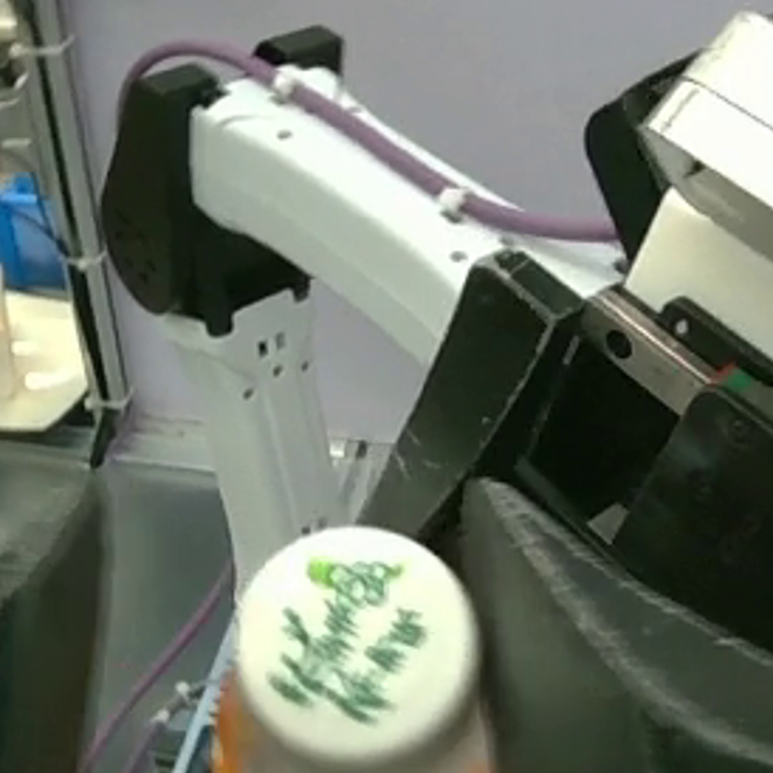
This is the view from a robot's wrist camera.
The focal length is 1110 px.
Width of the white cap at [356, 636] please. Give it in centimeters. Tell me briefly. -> About 3.1 centimeters across.
